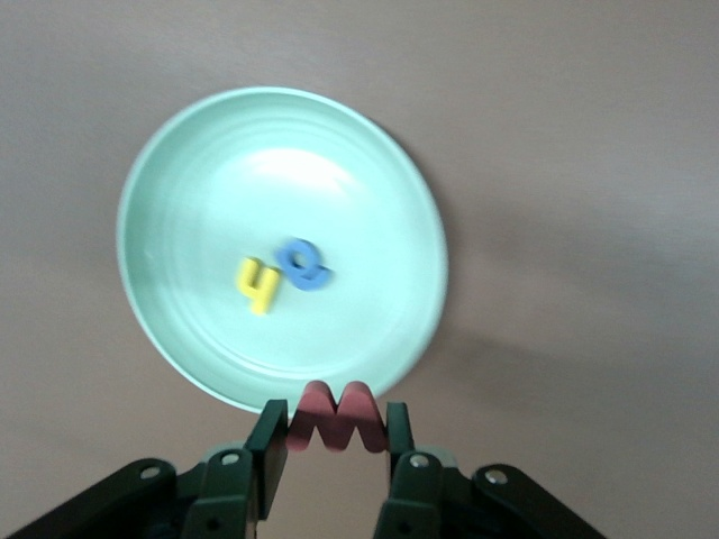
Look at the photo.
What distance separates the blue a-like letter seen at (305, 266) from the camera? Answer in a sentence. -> From where the picture was taken, the blue a-like letter seen at (305, 266) is about 27.5 cm away.
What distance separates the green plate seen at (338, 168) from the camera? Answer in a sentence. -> From where the picture was taken, the green plate seen at (338, 168) is about 25.5 cm away.
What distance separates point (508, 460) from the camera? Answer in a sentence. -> From where the picture was taken, point (508, 460) is about 29.6 cm away.
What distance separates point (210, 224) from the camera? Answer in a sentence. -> From where the picture was taken, point (210, 224) is about 27.9 cm away.
